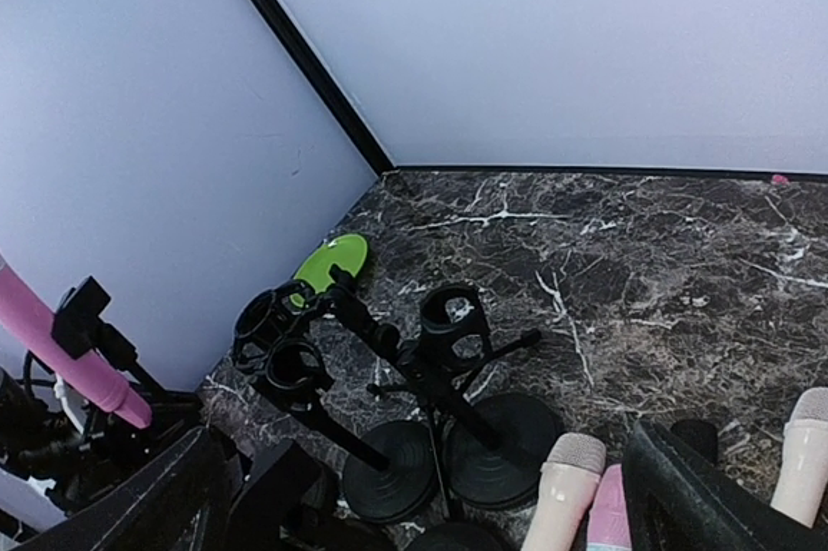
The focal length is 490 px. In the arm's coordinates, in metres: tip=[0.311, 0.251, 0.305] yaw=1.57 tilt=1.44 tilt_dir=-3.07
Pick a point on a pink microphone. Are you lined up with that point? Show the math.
Pink microphone: at (6, 296)
Going straight down, the gripper lands: below the image
Gap right in the image: about -0.281 m
Gap up in the image: about 0.117 m
Image right, in the arm's axes = (cos(yaw), sin(yaw)) = (cos(1.57), sin(1.57)) = (0.001, 1.000)
Image up, in the arm's axes = (-sin(yaw), cos(yaw)) = (-1.000, 0.001)
Move = gap right * image right + gap up * image up = -0.281 * (0.001, 1.000) + 0.117 * (-1.000, 0.001) = (-0.117, -0.281) m
Target = tip + move = (0.311, 0.251) + (-0.117, -0.281) = (0.194, -0.030) m
Distance to move = sqrt((-0.117)^2 + (-0.281)^2) = 0.304 m
Lined up (within 0.02 m)? 0.304 >= 0.02, so no
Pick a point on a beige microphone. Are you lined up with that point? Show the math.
Beige microphone: at (570, 474)
Going straight down, the gripper lands: below the image
Gap right in the image: about -0.019 m
Gap up in the image: about 0.101 m
Image right, in the arm's axes = (cos(yaw), sin(yaw)) = (cos(1.57), sin(1.57)) = (0.001, 1.000)
Image up, in the arm's axes = (-sin(yaw), cos(yaw)) = (-1.000, 0.001)
Move = gap right * image right + gap up * image up = -0.019 * (0.001, 1.000) + 0.101 * (-1.000, 0.001) = (-0.101, -0.019) m
Target = tip + move = (0.311, 0.251) + (-0.101, -0.019) = (0.210, 0.232) m
Distance to move = sqrt((-0.101)^2 + (-0.019)^2) = 0.103 m
Lined up (within 0.02 m)? 0.103 >= 0.02, so no
